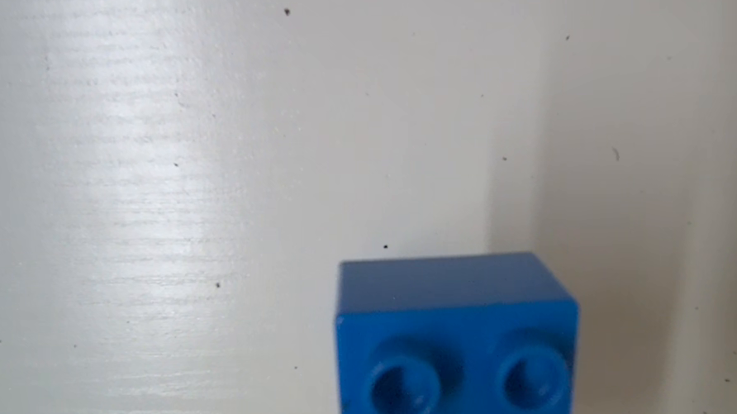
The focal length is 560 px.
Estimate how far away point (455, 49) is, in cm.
15.2
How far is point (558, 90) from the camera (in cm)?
15.7
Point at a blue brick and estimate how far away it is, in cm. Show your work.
Location: (454, 330)
Edges: (340, 402), (571, 391)
Size in the image = √((571 - 340)² + (402 - 391)²) = 231 px
Physical size ≈ 3.0 cm
Distance from the camera = focal length · physical size / size in the image = 560 · 3.0 / 231 = 7.3 cm
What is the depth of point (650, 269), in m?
0.176
